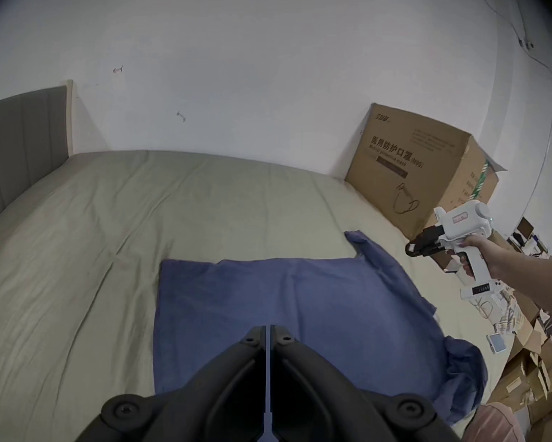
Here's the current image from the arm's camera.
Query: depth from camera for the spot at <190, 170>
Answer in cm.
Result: That's 65.9 cm.
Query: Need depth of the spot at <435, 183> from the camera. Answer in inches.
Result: 24.2 in.
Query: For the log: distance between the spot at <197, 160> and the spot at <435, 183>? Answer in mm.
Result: 932 mm
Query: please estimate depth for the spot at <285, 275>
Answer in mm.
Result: Approximately 349 mm.
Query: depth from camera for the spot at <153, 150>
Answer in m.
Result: It's 0.790 m away.
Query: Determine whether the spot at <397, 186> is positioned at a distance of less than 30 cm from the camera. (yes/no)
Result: no
